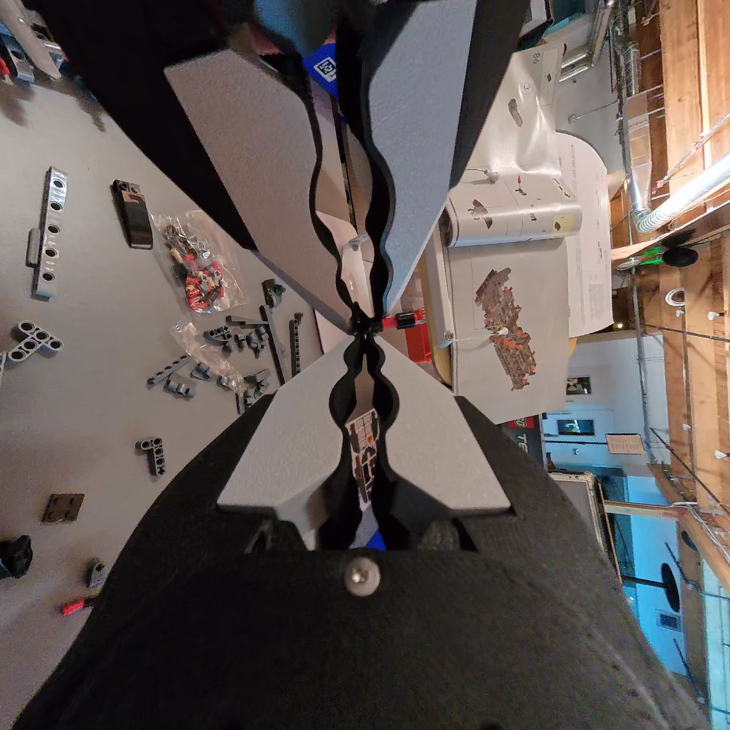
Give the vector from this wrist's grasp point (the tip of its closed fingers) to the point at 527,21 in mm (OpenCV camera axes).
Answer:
(299, -618, 411)

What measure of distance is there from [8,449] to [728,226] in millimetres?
5304

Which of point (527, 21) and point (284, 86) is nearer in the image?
point (284, 86)

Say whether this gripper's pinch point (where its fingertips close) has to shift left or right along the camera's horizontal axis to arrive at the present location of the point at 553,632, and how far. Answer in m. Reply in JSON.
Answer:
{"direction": "right", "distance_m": 0.026}

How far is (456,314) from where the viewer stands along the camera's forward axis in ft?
1.278

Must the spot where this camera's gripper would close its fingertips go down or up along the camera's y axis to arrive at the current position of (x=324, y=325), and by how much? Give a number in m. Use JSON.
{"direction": "up", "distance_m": 0.043}

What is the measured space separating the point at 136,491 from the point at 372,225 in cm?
26.1

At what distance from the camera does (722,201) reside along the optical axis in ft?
11.882

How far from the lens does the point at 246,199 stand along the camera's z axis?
79mm

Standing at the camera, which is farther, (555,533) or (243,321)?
(243,321)

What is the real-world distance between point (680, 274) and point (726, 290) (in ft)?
3.652

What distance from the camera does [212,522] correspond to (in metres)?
0.061

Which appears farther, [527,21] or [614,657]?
[527,21]

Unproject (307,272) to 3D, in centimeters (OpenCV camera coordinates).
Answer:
(-1.9, -3.0, 10.0)

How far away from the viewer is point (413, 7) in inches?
2.43

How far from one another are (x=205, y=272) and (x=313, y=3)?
0.262m

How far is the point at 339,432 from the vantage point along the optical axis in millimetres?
81

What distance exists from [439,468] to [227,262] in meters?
0.315

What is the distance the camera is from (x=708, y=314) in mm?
4551

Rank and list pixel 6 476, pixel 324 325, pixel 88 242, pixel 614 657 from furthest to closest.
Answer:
pixel 324 325 → pixel 88 242 → pixel 6 476 → pixel 614 657

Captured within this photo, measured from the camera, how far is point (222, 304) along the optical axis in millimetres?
308

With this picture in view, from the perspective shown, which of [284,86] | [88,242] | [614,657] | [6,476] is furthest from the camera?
[88,242]

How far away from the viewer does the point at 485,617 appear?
45 millimetres

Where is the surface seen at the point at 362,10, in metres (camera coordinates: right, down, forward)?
(-0.001, -0.080, 0.069)

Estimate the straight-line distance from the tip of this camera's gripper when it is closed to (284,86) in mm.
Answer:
100

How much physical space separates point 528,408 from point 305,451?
45.6 cm

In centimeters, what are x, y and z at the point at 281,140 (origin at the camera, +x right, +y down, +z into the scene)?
(-2.0, -5.2, 7.1)
